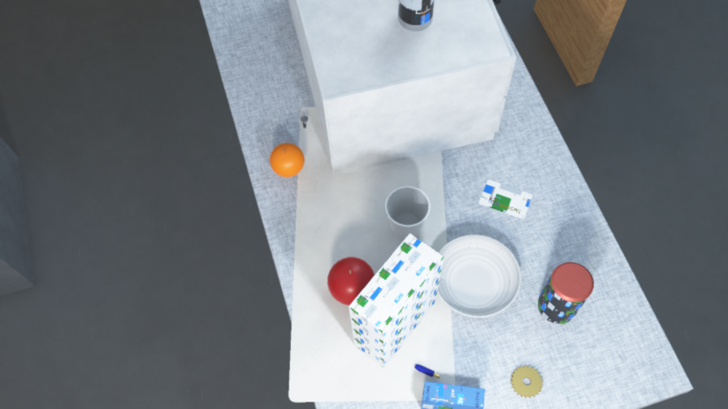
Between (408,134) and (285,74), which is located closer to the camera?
(408,134)

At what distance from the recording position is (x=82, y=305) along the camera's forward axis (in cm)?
220.8

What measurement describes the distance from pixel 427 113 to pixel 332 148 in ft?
0.58

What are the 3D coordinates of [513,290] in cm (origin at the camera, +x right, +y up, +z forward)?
(25.2, -14.5, 124.0)

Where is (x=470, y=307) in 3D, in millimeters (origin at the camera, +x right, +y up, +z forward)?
(181, -175, 1244)

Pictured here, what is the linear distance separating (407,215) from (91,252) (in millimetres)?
1337

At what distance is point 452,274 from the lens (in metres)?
1.28

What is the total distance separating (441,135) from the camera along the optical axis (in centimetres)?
134.2

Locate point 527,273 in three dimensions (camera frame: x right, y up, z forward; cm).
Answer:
(28.5, -12.1, 127.7)

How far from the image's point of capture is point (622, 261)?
4.207 ft

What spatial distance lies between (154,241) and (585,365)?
1499 millimetres

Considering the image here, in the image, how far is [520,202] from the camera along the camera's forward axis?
133.8 centimetres

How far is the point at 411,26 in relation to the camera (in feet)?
3.95

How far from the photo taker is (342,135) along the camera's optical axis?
49.59 inches

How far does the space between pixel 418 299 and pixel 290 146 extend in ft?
1.33

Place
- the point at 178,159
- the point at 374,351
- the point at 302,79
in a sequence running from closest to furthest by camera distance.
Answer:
the point at 374,351, the point at 302,79, the point at 178,159

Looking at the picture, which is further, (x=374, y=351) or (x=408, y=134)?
(x=408, y=134)

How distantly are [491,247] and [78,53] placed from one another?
1.94 metres

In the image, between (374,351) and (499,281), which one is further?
(499,281)

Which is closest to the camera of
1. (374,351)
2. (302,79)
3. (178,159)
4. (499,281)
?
(374,351)

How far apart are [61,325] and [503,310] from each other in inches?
59.10

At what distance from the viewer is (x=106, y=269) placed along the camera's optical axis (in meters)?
2.26

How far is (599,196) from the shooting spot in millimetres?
2320
